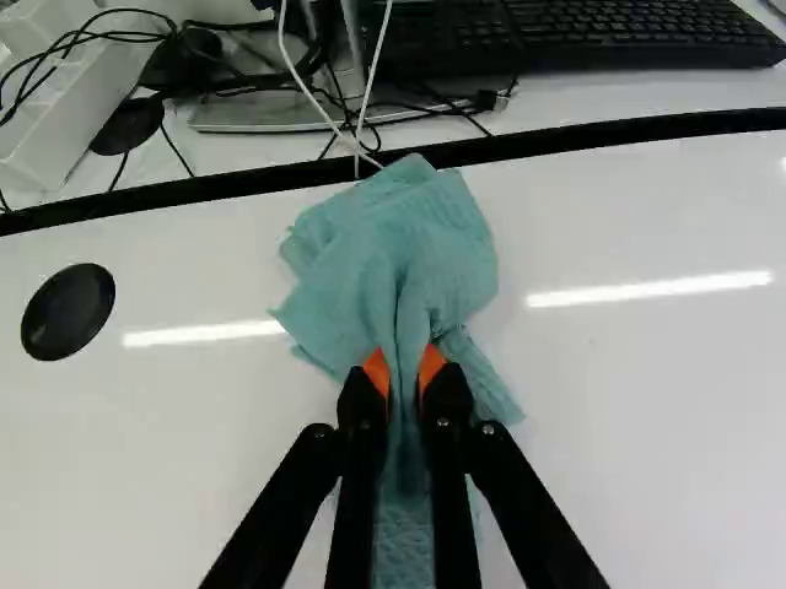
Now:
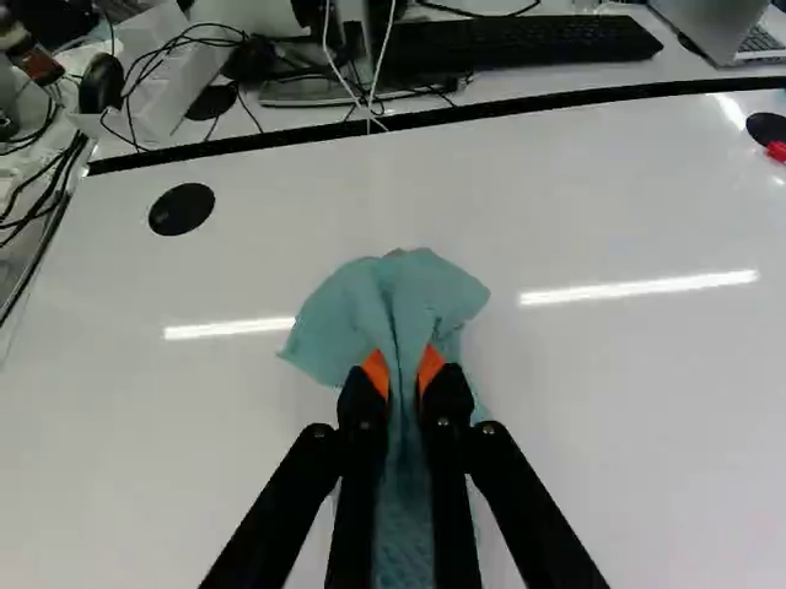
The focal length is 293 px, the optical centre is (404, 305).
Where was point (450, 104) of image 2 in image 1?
[481, 133]
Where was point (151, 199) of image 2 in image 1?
[28, 291]
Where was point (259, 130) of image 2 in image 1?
[189, 174]
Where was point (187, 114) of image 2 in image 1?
[91, 146]
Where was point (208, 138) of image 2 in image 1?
[114, 185]
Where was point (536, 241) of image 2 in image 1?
[642, 397]
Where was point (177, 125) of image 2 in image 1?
[76, 164]
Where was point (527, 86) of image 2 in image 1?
[598, 103]
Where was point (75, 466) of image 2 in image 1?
out of view
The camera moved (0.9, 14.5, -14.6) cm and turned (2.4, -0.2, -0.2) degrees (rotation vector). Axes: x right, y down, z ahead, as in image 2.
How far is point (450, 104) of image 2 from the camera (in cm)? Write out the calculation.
Match in image 1: (481, 133)
Lens distortion: small
With the camera's turn undone = (481, 133) rotated by (-2.4, 0.2, 0.2) degrees = (481, 149)
Parallax in y = 149 − 104 = 45 px
Pixels from centre = 149 − 305 = -156 px
Depth = (focal length × move down − pixels from centre × move ahead) ÷ parallax = (293 × 14.5 − (-156) × (-14.6)) ÷ 45 = (4248.5 − 2277.6) ÷ 45 = 1970.9 ÷ 45 = 43.8 cm
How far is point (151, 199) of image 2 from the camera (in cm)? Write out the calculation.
Match in image 1: (28, 291)
Lens distortion: too large to triangulate
Depth ≈ 40.1 cm
